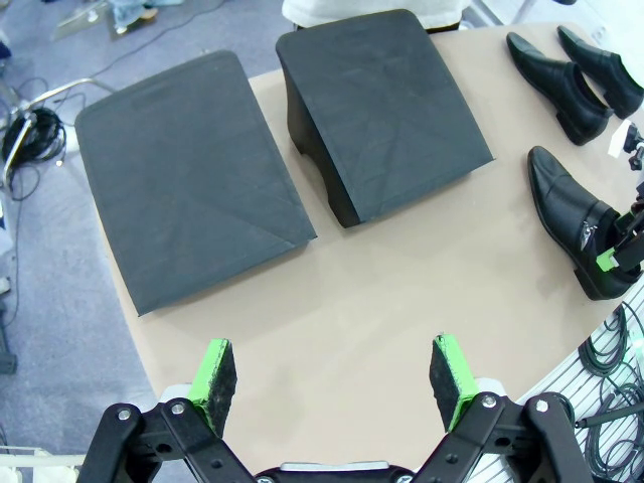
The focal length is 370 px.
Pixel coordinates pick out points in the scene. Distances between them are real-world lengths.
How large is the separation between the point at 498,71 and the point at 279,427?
0.69 meters

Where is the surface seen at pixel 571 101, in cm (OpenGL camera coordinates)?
(44.5, 25.7, -50.2)

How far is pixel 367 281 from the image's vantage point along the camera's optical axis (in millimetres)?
447

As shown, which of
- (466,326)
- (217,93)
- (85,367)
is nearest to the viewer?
(217,93)

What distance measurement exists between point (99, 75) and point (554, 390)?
222.6cm

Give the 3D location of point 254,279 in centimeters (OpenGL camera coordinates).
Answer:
(-8.1, -4.1, -43.5)

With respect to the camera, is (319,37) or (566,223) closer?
(319,37)

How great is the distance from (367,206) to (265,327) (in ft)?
0.61

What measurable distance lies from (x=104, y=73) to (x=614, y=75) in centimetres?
210.6

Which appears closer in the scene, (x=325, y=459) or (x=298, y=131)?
(x=325, y=459)

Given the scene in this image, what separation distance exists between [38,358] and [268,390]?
1349 mm

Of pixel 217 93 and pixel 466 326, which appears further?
pixel 466 326

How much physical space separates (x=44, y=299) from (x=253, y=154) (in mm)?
1381

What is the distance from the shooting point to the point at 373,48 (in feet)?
1.37

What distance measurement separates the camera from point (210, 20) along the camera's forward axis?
1.66 m

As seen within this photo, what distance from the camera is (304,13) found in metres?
0.56

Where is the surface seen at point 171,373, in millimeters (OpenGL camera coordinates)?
(-181, -155, -395)

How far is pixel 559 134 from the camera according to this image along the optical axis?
552mm

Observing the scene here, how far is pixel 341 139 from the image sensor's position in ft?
1.33

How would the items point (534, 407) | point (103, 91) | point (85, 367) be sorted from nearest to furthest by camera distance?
point (534, 407)
point (85, 367)
point (103, 91)

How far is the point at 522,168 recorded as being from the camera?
519mm

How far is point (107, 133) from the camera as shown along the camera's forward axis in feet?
1.14

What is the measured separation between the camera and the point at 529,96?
1.864ft
